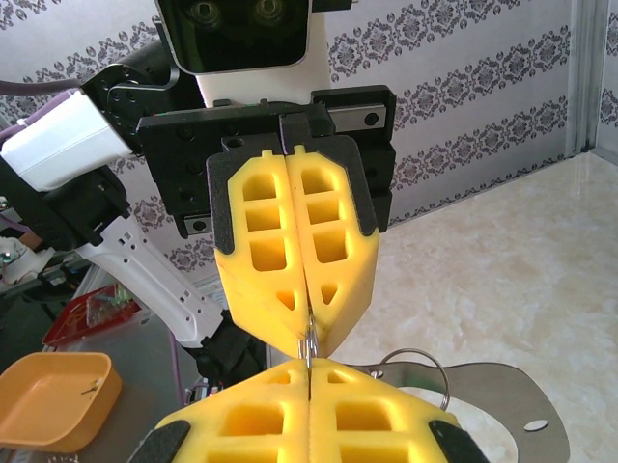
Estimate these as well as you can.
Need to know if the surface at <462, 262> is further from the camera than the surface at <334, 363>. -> yes
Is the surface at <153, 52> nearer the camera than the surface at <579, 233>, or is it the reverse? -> the surface at <153, 52>
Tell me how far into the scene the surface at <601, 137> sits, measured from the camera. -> 76.7 centimetres
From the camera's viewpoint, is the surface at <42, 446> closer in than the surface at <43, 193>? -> no
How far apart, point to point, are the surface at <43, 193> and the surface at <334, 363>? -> 40.3 centimetres
